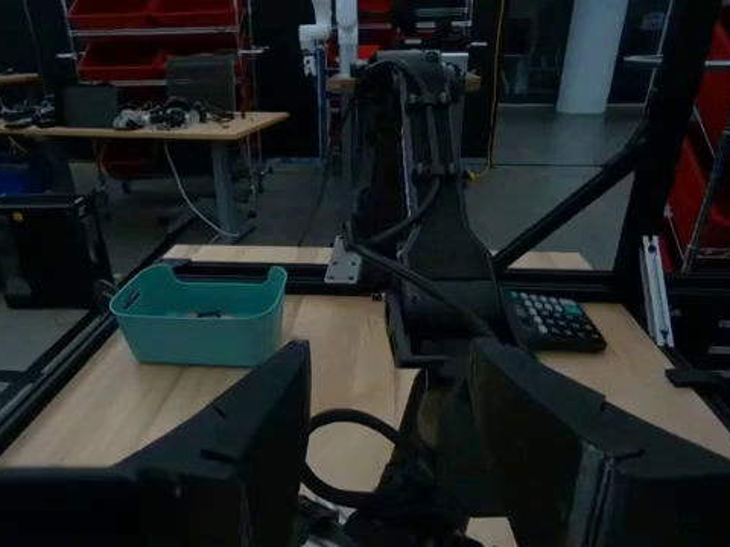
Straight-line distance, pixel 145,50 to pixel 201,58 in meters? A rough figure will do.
0.5
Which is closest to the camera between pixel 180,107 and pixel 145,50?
pixel 180,107
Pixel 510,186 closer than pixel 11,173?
no
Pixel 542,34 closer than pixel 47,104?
no
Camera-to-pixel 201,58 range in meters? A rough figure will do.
3.0
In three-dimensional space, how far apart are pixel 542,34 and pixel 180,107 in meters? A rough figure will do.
3.8
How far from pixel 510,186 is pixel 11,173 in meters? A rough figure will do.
3.3
